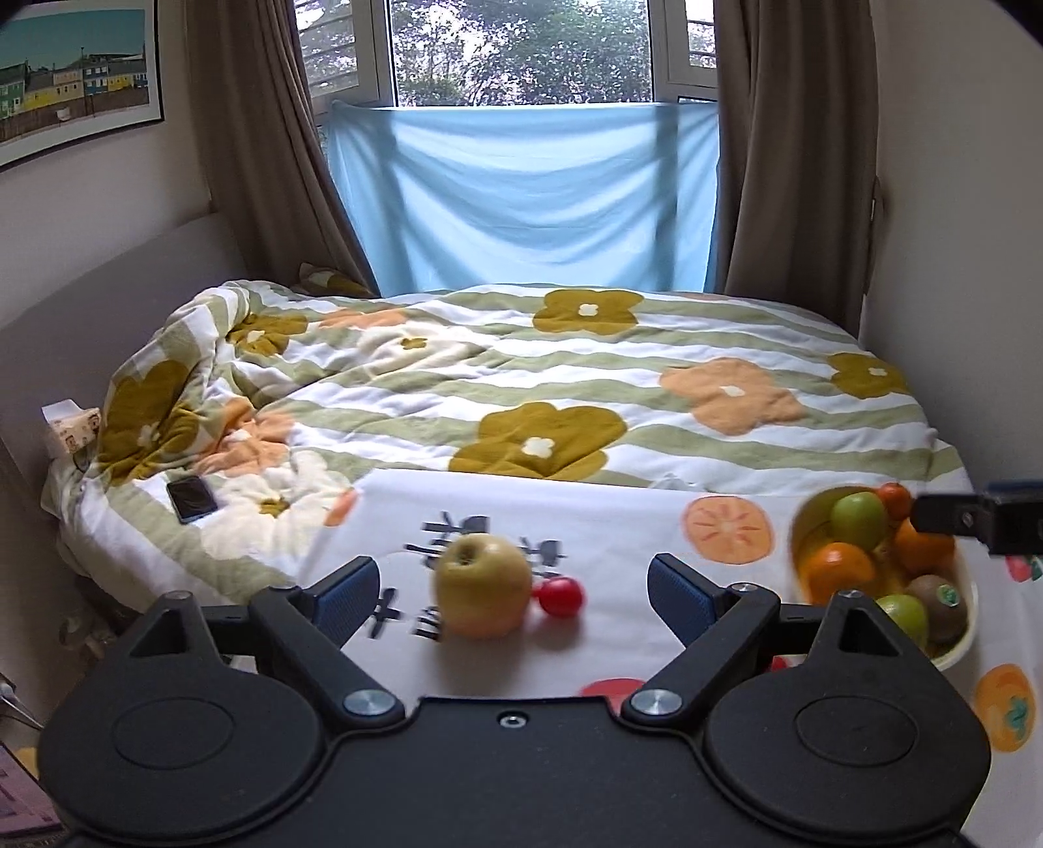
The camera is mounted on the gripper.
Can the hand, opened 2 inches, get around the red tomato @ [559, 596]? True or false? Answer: True.
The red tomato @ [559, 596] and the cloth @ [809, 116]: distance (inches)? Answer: Straight line: 59.3 inches.
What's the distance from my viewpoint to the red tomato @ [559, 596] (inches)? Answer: It's roughly 12.9 inches from the lens.
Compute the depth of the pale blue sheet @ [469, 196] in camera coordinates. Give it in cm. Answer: Its depth is about 146.9 centimeters.
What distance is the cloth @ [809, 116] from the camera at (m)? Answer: I'd say 0.966 meters.
